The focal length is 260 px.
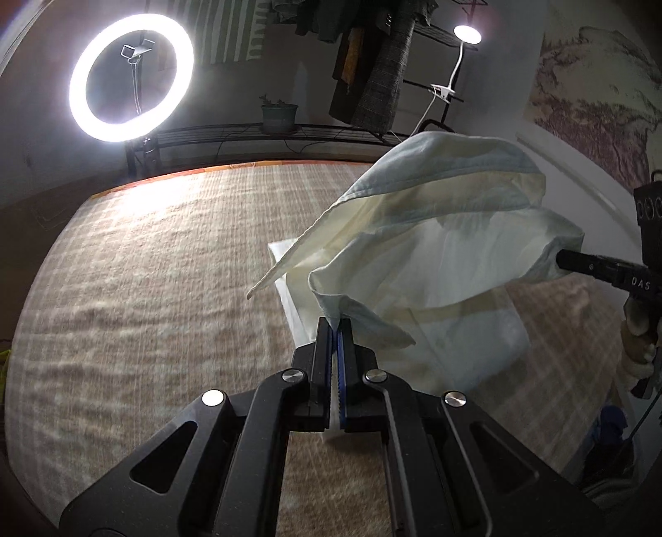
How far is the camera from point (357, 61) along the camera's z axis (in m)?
0.790

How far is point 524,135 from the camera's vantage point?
3.107 feet

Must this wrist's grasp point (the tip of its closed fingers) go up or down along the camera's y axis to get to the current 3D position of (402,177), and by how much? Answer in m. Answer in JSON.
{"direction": "up", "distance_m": 0.075}

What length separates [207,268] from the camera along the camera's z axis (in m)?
0.263

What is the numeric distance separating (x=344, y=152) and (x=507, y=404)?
1.563 m

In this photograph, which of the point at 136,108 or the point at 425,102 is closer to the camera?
the point at 136,108

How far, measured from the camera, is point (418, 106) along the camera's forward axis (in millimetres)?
1400

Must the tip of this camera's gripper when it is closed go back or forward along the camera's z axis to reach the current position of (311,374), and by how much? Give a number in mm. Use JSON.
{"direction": "back", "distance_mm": 49}

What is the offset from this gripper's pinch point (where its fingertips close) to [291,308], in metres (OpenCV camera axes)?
(-0.037, 0.012, 0.105)

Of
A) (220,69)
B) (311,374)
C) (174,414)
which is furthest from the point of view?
(220,69)

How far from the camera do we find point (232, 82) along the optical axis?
1076 mm

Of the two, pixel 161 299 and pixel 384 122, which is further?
pixel 384 122

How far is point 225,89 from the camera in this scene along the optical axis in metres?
1.093

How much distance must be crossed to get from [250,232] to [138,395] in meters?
0.235

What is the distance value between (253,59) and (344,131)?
62.6 cm

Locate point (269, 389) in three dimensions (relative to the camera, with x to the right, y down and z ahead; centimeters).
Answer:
(-1.9, 4.0, 6.9)

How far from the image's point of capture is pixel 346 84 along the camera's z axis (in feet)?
2.955

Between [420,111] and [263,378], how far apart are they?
178.1 cm

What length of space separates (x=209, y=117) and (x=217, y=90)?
16.7 cm

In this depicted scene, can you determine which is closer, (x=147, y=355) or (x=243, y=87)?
(x=147, y=355)

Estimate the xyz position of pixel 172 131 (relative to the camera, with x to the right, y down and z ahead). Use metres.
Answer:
(-0.876, -0.710, 1.079)

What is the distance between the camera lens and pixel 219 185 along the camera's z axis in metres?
0.403

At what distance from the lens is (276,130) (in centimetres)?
96.2

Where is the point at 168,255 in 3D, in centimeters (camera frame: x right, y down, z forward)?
(-20.0, -0.5, 27.0)

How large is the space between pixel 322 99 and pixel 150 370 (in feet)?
5.010

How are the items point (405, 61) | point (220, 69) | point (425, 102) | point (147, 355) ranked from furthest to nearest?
point (425, 102) → point (220, 69) → point (405, 61) → point (147, 355)

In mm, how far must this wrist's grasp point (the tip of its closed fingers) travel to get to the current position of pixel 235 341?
120
